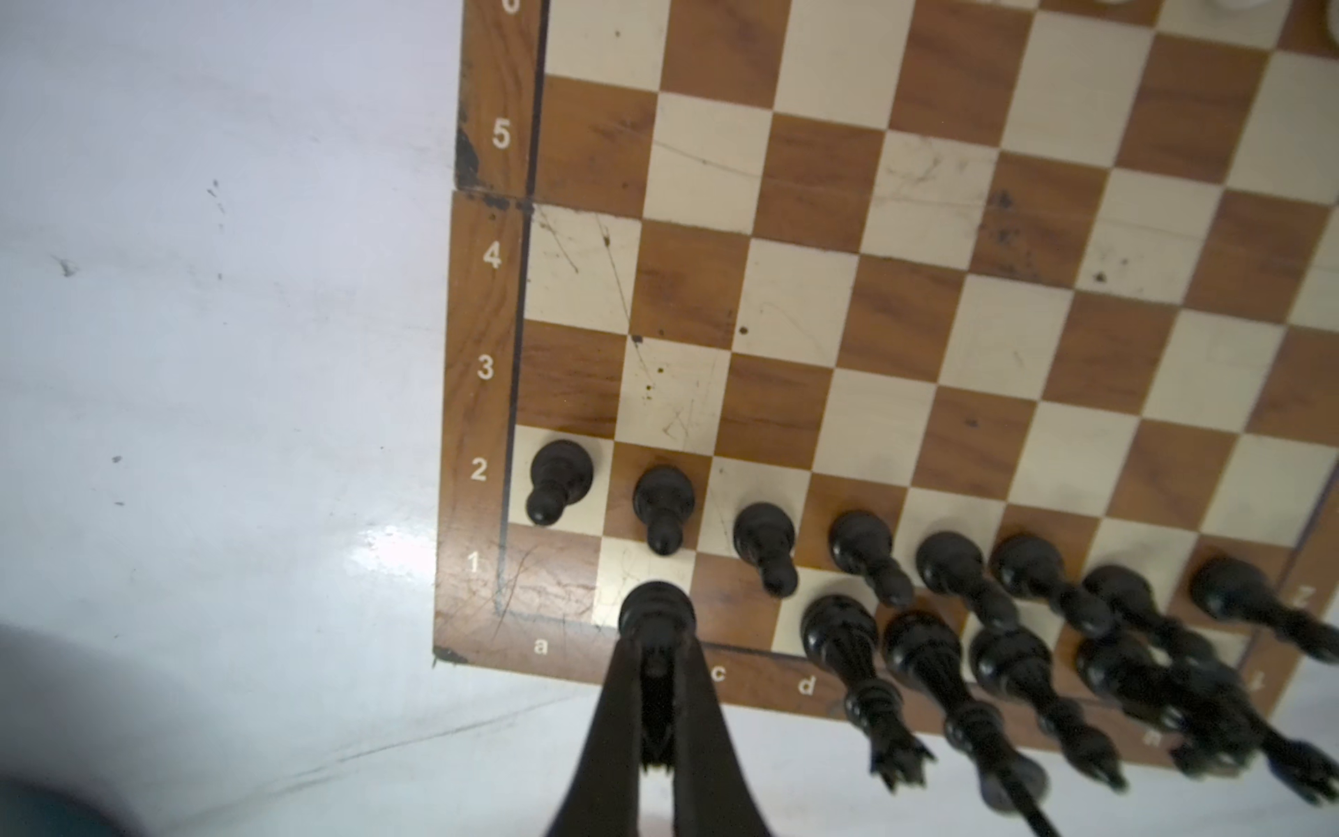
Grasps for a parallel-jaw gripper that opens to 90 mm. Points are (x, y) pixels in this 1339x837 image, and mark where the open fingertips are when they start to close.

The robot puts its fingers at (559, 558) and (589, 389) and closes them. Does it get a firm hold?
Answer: Yes

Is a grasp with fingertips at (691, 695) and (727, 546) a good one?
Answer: No

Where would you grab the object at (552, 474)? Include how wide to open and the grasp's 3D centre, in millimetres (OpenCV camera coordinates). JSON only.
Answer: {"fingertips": [[553, 564], [576, 377]], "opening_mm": 47, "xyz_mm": [-22, 18, 116]}

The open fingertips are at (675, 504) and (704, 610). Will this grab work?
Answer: No

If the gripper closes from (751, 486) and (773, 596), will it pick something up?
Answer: Yes

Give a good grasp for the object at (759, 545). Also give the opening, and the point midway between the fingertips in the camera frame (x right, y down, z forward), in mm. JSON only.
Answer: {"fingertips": [[695, 617], [829, 453]], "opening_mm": 53, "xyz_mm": [27, 34, 118]}

